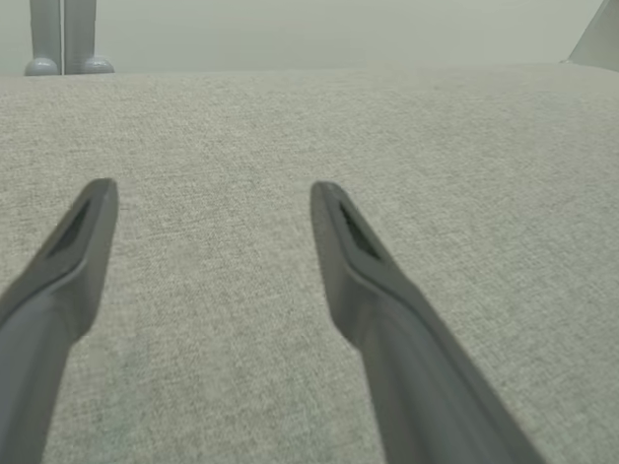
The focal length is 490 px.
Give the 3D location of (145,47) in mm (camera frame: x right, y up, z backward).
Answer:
(-202, 231, -557)

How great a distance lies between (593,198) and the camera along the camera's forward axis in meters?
0.30

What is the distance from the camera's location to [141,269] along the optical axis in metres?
0.16

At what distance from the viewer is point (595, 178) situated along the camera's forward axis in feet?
1.03

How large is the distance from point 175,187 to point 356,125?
13.2cm

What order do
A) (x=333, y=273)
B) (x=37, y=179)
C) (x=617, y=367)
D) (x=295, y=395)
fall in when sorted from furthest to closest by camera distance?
(x=617, y=367) > (x=37, y=179) > (x=295, y=395) > (x=333, y=273)

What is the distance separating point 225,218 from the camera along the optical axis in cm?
19.1

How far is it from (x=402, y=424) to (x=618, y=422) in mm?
142

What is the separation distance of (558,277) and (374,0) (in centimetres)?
58.3

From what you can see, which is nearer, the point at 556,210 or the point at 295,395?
the point at 295,395

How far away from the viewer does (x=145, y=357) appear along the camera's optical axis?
0.452 ft

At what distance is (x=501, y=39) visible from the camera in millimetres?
894

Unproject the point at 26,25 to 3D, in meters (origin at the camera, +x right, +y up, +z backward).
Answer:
(-0.312, 0.230, -0.463)

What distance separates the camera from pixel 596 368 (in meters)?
0.20

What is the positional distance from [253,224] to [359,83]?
0.652ft

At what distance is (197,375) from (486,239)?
0.481 ft

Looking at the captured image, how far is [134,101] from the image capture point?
0.810 ft

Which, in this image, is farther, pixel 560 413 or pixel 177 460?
pixel 560 413

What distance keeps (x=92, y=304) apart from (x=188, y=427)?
6.3cm

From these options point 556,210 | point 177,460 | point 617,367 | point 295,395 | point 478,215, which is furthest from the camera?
point 556,210

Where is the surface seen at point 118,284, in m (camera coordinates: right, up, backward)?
(-0.062, -0.018, -0.152)

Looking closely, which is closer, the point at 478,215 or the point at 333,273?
the point at 333,273

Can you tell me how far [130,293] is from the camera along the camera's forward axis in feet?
0.50
